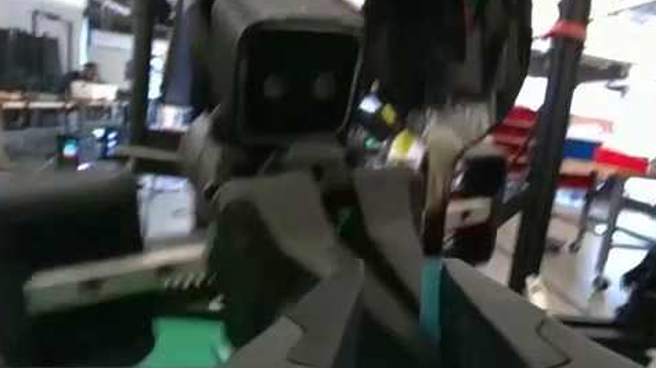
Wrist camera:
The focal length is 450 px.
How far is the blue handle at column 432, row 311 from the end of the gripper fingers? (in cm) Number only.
1.0
